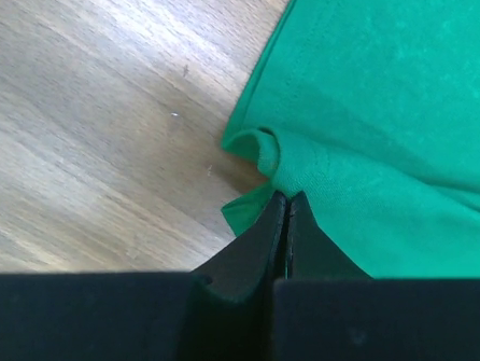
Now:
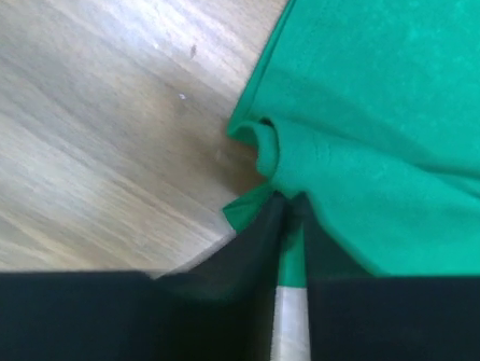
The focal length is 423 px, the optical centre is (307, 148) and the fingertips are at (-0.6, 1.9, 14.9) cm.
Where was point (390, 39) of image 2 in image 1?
[377, 58]
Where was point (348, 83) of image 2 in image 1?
[336, 101]
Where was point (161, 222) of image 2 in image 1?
[153, 235]
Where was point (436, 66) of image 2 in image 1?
[423, 84]
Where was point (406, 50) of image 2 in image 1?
[393, 69]
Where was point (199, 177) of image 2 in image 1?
[191, 192]
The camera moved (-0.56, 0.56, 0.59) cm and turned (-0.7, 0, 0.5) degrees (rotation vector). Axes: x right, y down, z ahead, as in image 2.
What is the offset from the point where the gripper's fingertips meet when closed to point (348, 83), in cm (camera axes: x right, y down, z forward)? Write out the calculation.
Match in image 1: (336, 101)
Lens distortion: small
With the camera's turn undone = (336, 101) rotated by (0.7, 0, -0.5) degrees = (336, 96)
Shift in y = 96 − 83 = 13 px
Pixels from centre = 96 − 148 = -52 px
Depth = (focal length × move down − pixels from centre × move ahead) / shift = (423 × 0.56 − (-52) × 0.59) / 13 = (236.88 − (-30.68)) / 13 = 267.56 / 13 = 20.6 cm
Right of the camera = (x − centre x) × depth / focal length = (348 − 307) × 20.6 / 423 = 2.0 cm
Down from the camera = (y − centre y) × depth / focal length = (83 − 148) × 20.6 / 423 = -3.2 cm
Offset = (right, down, depth) − fingertips = (2.0, -3.2, 20.6) − (-0.6, 1.9, 14.9) = (2.6, -5.1, 5.7) cm
Between the fingers? no
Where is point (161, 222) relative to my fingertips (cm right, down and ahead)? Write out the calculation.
Match in image 1: (153, 235)
Lens distortion: small
With the camera's turn undone = (153, 235) rotated by (0.7, 0, -0.5) degrees = (154, 231)
Shift in y = 231 − 222 = 9 px, too small to triangulate
Depth ≈ 19.2 cm
Right of the camera = (x − centre x) × depth / focal length = (161 − 307) × 19.2 / 423 = -6.6 cm
Down from the camera = (y − centre y) × depth / focal length = (222 − 148) × 19.2 / 423 = 3.4 cm
Offset = (right, down, depth) − fingertips = (-6.6, 3.4, 19.2) − (-0.6, 1.9, 14.9) = (-6.0, 1.5, 4.3) cm
Between the fingers? no
